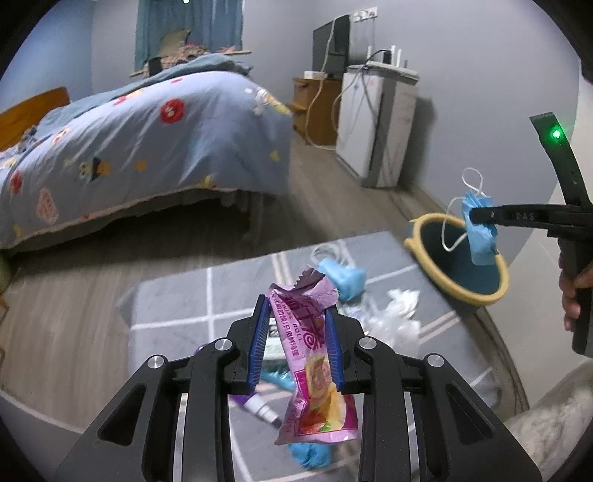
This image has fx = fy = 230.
The depth of the grey checked rug near [177, 297] is 326mm.
When point [306, 132] and point [367, 90] are compared by distance to the camera, the closer is point [367, 90].
The distance between the lens and point [355, 257] is 410mm.
From the camera, point [404, 131] is more distant than point [386, 289] by 558mm.
Seen from the camera, point [295, 132] lies at a depth of 1788mm.
The estimated depth of point [266, 218] from the camera is 869mm.
The actual distance between the grey checked rug near [177, 297] and point [266, 218] is close to 580mm.
